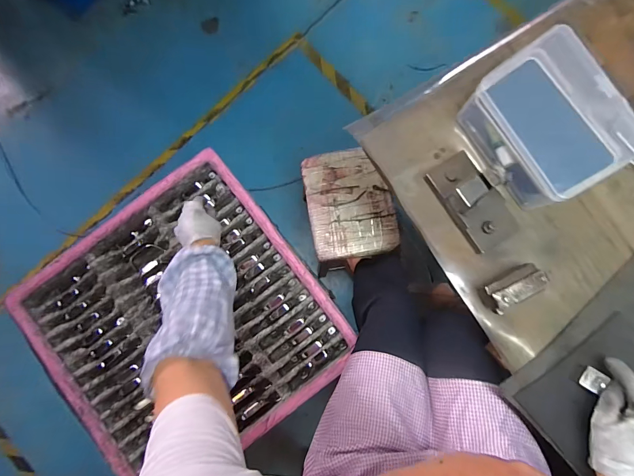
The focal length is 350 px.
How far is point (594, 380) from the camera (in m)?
0.44
